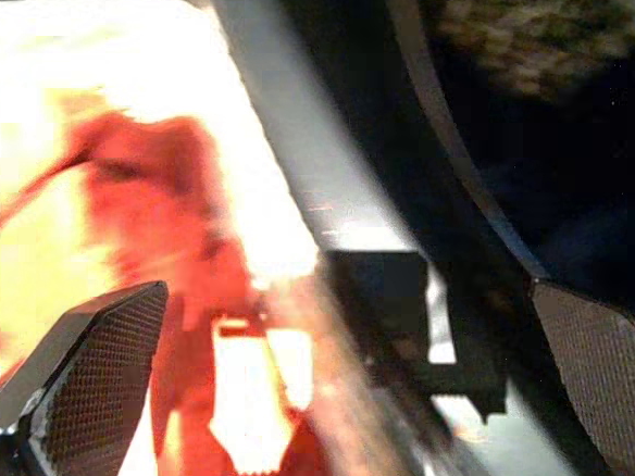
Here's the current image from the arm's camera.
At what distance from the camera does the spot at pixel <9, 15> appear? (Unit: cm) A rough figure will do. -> 16 cm, roughly.
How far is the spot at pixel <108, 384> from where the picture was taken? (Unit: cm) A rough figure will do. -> 8 cm, roughly.
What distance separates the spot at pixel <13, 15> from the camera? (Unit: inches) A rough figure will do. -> Somewhere near 6 in.
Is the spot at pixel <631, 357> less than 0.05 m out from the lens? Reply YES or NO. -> NO
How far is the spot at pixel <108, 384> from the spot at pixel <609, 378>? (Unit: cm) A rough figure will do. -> Straight line: 10 cm.
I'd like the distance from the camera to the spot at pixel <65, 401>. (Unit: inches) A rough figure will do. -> Close to 3 in.
